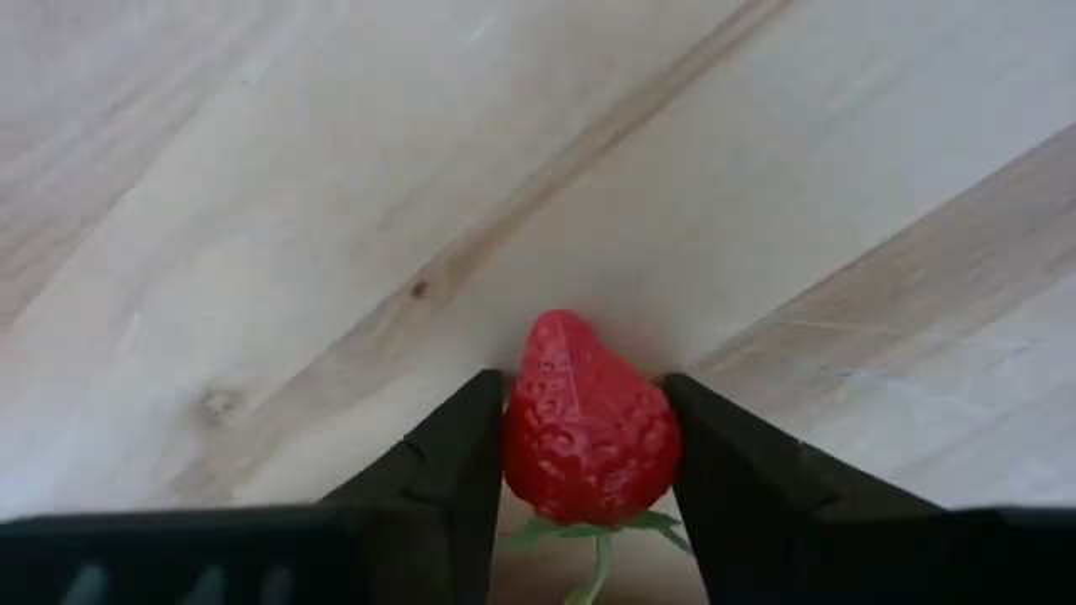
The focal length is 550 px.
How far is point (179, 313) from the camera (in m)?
0.108
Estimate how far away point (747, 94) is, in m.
0.082
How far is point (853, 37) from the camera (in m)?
0.078
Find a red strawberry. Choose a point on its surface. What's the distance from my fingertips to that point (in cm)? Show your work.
Where the fingertips would meet: pixel (593, 403), depth ≈ 11.0 cm
Red strawberry: pixel (592, 431), depth ≈ 8.0 cm
Forward = object depth − fingertip depth = 8.0 − 11.0 = -3.0 cm
Right of the fingertips ≈ -0.3 cm
Down from the fingertips ≈ -0.1 cm
Distance = √(forward² + right² + down²) = √((-3.0)² + (-0.3)² + (-0.1)²) = 3.0 cm
